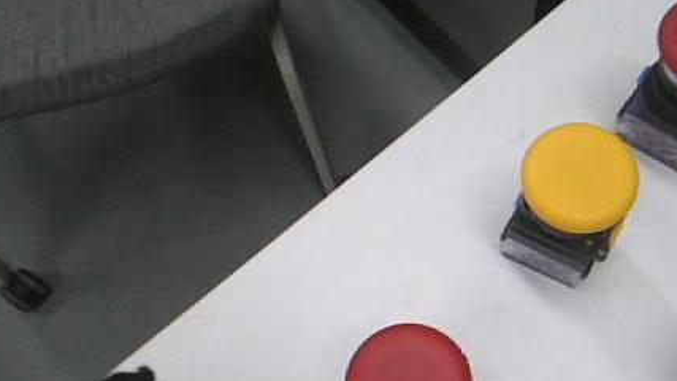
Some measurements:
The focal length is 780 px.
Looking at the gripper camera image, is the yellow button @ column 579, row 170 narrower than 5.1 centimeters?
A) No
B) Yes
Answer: B
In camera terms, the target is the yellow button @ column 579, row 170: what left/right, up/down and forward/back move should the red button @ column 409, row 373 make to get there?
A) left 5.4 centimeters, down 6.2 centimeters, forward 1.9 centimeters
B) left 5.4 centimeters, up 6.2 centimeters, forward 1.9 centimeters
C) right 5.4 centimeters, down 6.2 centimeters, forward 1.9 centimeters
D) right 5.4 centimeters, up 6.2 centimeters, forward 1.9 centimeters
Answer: D
